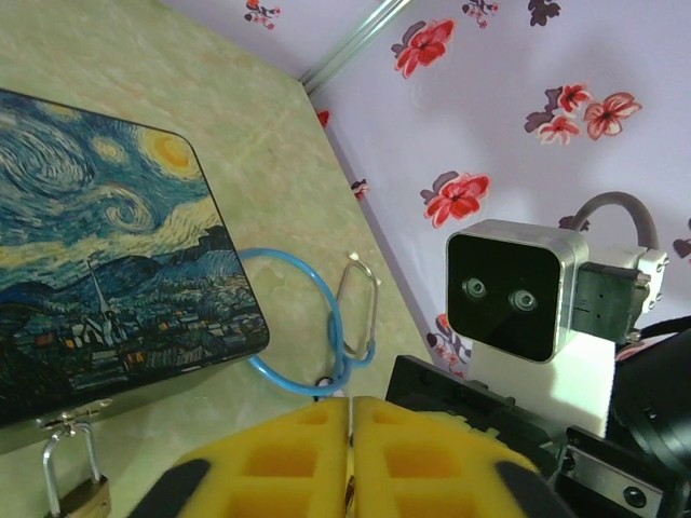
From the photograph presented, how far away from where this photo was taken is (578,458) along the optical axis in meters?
0.140

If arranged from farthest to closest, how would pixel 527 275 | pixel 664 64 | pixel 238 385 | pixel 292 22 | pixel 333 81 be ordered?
pixel 333 81 → pixel 292 22 → pixel 664 64 → pixel 238 385 → pixel 527 275

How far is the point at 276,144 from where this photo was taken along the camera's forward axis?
2.021ft

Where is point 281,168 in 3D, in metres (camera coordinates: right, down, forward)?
(-0.089, -0.125, 0.591)

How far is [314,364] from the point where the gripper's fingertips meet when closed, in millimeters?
356

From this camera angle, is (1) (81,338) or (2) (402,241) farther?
(2) (402,241)

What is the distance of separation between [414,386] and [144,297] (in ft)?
0.502

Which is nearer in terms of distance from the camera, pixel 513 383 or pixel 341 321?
pixel 513 383

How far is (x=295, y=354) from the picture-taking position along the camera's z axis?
0.425 m

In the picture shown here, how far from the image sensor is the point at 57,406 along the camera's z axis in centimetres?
17.5

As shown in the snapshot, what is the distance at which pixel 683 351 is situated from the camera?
17.9 cm

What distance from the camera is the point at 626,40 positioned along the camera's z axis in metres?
0.578

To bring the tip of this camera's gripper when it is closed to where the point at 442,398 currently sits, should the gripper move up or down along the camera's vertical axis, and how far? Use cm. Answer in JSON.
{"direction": "down", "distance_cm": 2.4}

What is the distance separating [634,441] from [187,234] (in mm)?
265

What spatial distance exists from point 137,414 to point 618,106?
67.7cm

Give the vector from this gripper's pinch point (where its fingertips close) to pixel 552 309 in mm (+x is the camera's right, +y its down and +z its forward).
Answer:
(65, -14, 39)

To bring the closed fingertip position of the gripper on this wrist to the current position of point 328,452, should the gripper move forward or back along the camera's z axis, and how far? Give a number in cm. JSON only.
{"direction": "back", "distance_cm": 2.9}

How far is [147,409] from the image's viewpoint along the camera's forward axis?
28.7 cm

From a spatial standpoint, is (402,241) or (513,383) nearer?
(513,383)

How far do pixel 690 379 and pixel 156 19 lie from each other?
2.092 feet

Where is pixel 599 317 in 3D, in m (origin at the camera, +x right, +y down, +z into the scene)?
(0.080, 0.019, 0.133)

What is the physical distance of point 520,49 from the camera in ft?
2.137

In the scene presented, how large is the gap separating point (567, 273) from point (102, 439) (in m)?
0.274

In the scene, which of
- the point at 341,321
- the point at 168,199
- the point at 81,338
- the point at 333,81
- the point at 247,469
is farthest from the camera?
the point at 333,81

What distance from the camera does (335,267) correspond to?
568 millimetres

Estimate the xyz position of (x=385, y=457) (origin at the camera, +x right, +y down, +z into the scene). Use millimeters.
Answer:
(6, 31, 66)

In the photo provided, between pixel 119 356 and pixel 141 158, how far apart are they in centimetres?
13.9
